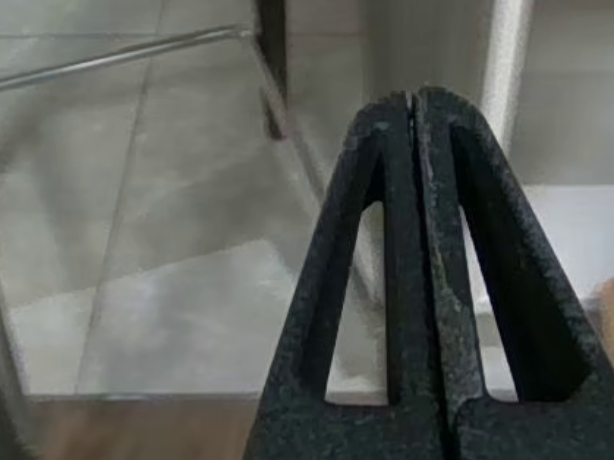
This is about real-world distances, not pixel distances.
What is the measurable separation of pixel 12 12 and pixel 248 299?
2.145 feet

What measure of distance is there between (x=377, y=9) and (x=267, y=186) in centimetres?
53.1

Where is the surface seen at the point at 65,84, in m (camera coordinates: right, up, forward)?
(-0.315, 0.193, 1.238)

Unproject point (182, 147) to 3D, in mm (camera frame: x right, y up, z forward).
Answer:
(-150, 102, 1146)

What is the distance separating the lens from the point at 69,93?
1.223 metres

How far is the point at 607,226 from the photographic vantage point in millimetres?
865

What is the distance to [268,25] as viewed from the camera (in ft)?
3.329

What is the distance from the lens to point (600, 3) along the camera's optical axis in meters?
0.978

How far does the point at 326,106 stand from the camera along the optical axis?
1198 mm

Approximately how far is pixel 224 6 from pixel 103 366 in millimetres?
642

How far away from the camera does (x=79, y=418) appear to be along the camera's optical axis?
0.888m

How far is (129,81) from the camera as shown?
4.069 feet

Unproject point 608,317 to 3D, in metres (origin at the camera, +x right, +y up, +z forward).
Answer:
(0.247, -0.070, 0.774)

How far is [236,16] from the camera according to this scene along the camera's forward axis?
135.1 cm

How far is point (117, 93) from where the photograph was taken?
122.0 centimetres
